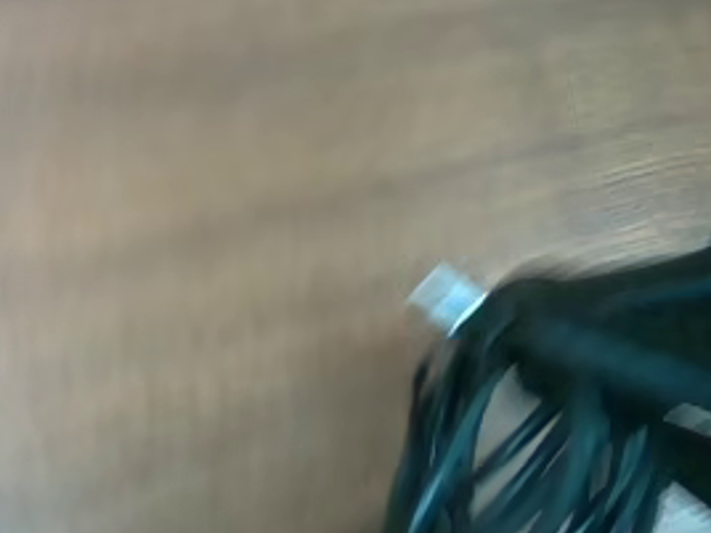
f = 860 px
Depth to pixel (237, 144), please.
Answer:
313 millimetres
Depth to pixel (492, 115), please.
Answer:
340 millimetres
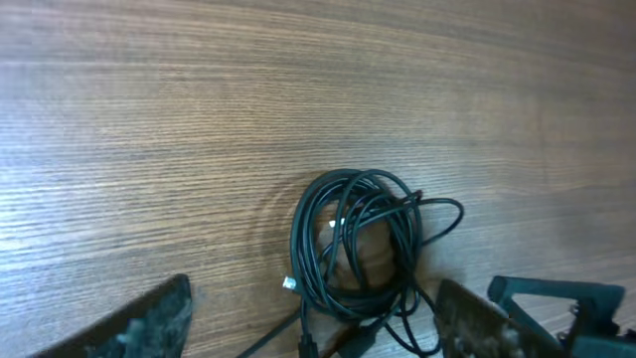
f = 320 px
Depth to pixel (398, 56), please.
Answer:
265 millimetres
Depth to pixel (81, 305), please.
Answer:
169 millimetres
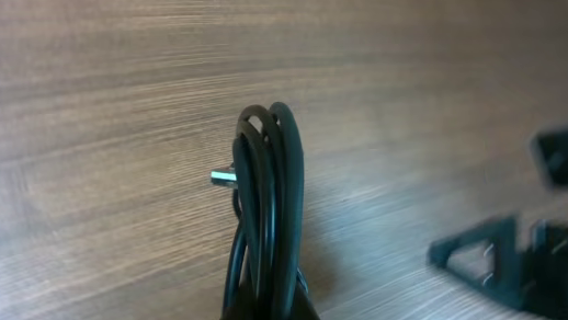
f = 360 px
Depth to pixel (557, 226), please.
Answer:
244 millimetres
Depth to pixel (14, 49), please.
Answer:
264 millimetres
